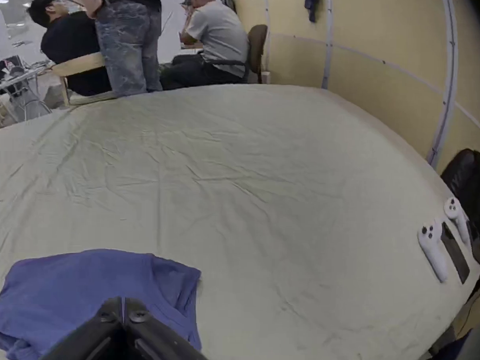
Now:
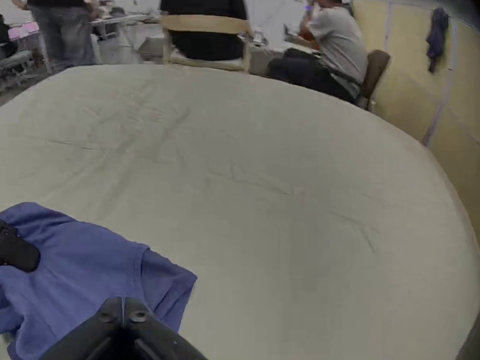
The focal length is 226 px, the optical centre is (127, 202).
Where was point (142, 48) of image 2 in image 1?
[47, 98]
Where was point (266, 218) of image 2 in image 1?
[135, 204]
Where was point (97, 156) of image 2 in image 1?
[9, 203]
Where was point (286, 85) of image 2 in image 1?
[166, 92]
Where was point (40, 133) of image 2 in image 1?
out of view
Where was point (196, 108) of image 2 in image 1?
[82, 141]
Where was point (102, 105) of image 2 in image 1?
[10, 162]
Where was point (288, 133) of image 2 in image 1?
[160, 133]
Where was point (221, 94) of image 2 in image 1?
[104, 121]
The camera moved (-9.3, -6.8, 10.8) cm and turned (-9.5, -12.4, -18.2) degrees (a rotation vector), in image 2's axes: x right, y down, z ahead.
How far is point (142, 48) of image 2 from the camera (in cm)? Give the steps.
Match in image 1: (47, 98)
Lens distortion: too large to triangulate
Depth ≈ 170.1 cm
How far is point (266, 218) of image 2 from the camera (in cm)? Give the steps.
Match in image 1: (135, 204)
Lens distortion: too large to triangulate
Depth ≈ 29.4 cm
